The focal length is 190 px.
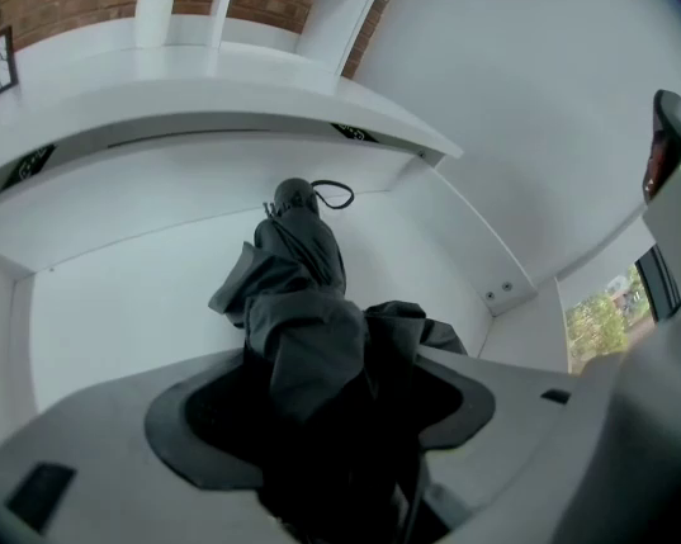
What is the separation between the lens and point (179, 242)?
126 mm

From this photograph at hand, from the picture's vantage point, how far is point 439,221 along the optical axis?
0.282 metres

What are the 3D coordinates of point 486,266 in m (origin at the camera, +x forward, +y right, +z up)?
(0.253, 0.219, 0.004)

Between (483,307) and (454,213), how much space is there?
0.503 ft

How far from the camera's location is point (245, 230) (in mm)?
159

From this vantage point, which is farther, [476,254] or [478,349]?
[476,254]

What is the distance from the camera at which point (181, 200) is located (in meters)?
0.118

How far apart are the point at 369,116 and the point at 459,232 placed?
9.12 inches

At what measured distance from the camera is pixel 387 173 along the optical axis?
261mm

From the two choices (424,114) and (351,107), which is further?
(424,114)

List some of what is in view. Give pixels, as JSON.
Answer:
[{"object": "umbrella", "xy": [298, 274]}]

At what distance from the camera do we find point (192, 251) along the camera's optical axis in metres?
0.128

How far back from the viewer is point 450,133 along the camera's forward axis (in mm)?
498

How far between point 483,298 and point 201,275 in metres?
0.365

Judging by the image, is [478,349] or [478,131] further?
[478,131]

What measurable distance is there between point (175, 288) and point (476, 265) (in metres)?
0.361

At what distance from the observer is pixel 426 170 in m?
0.263

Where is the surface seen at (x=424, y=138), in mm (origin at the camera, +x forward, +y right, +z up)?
(166, 90, 137)
